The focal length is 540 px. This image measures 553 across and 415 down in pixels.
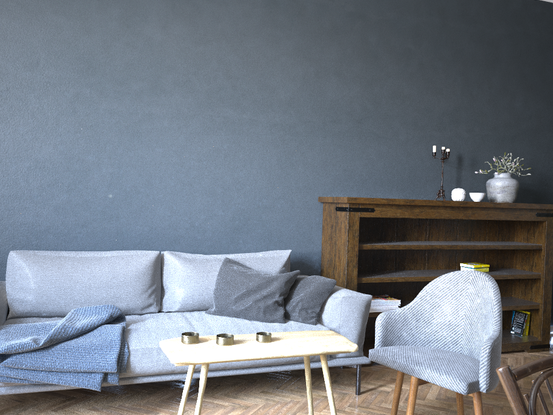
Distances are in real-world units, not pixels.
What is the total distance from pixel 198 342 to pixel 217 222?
1655 mm

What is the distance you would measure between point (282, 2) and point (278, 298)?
214cm

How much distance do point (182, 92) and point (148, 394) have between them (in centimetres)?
195

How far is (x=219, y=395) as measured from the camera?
3054 millimetres

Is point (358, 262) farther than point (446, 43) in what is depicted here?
No

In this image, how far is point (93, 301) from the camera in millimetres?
3080

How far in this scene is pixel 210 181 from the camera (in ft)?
12.2

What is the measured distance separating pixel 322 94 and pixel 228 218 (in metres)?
1.17

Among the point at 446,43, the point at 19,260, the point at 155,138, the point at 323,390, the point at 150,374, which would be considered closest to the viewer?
the point at 150,374

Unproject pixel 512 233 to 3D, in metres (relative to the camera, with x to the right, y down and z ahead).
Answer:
(2.02, 0.22, 4.60)

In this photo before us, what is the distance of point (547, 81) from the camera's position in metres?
4.75

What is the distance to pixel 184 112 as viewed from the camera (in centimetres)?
365

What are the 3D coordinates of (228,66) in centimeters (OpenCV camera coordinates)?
(-34, -99, 375)

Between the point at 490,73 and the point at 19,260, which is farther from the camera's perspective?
the point at 490,73

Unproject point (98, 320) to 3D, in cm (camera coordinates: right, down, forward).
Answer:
(-92, 59, 277)

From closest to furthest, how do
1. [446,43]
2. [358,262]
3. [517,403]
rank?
[517,403]
[358,262]
[446,43]

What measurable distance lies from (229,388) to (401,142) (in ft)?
7.56

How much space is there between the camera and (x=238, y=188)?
149 inches

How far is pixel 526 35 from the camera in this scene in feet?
15.3

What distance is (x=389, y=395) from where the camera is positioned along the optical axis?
10.3ft

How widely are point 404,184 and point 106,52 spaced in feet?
7.88

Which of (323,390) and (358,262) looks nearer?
(323,390)

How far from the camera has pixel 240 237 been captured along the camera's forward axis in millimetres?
3804
